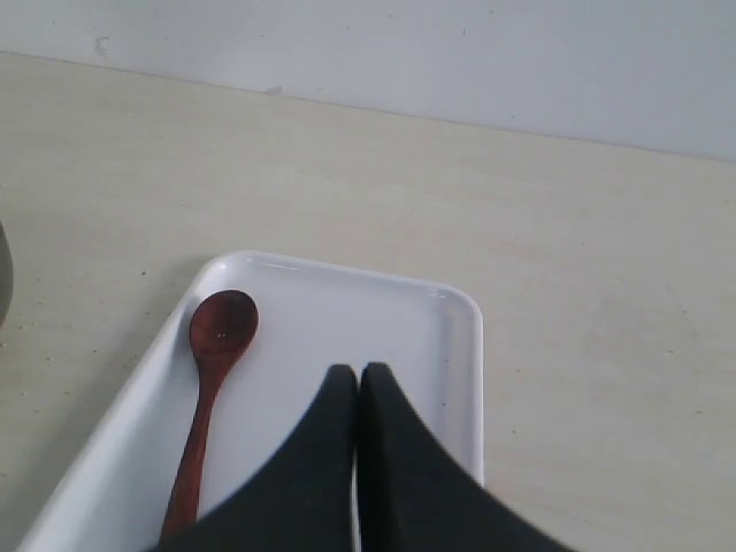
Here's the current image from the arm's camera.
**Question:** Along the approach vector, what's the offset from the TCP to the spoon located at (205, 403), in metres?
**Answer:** 0.175 m

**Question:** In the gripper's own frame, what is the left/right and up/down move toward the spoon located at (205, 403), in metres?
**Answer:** left by 0.089 m / down by 0.120 m

